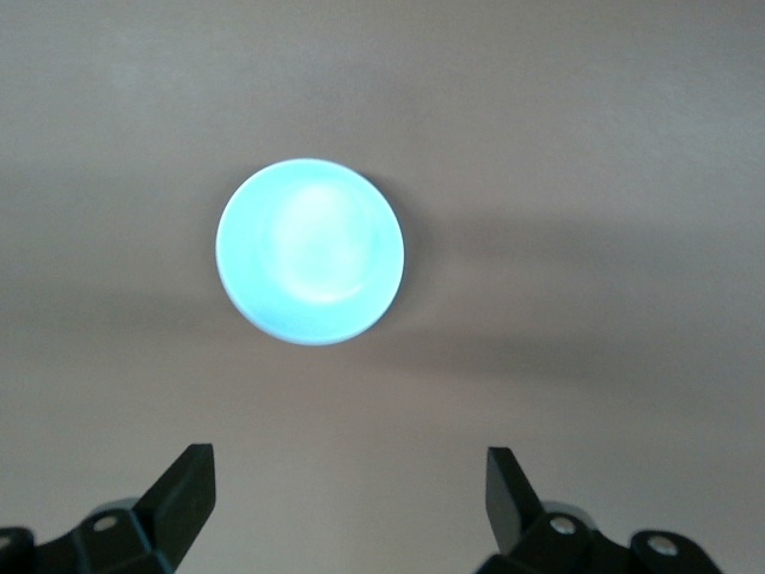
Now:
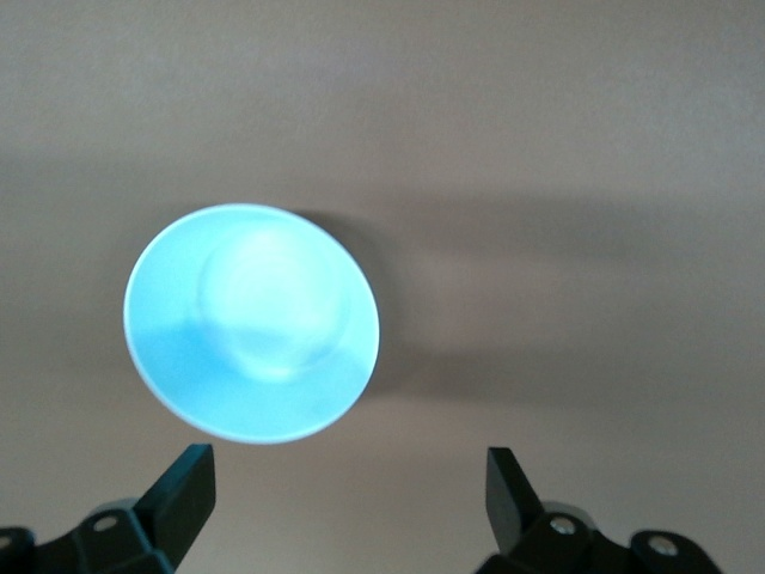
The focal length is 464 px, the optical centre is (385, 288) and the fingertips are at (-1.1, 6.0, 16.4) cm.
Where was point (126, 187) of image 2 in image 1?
[213, 151]
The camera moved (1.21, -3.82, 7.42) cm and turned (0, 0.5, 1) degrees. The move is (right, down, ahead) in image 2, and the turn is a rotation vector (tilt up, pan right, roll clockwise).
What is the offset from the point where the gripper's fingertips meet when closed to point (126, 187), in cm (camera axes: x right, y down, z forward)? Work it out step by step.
In image 1: (213, 151)
Lens distortion: small
Without the rotation = (213, 151) rotated by (0, -0.5, -1) degrees = (206, 154)
Disparity in x = 206 − 126 = 80 px
Pixels from centre = 206 − 385 = -179 px
Depth = (focal length × move right − pixels from centre × move ahead) ÷ disparity = (464 × 1.21 − (-179) × 7.42) ÷ 80 = (561.44 − (-1328.18)) ÷ 80 = 1889.62 ÷ 80 = 23.6 cm
Right of the camera = (x − centre x) × depth ÷ focal length = (126 − 385) × 23.6 ÷ 464 = -13.2 cm
Down from the camera = (y − centre y) × depth ÷ focal length = (187 − 288) × 23.6 ÷ 464 = -5.1 cm
From the fingertips = (right, down, depth) − fingertips = (-13.2, -5.1, 23.6) − (-1.1, 6.0, 16.4) = (-12.1, -11.1, 7.2) cm
Between the fingers? no
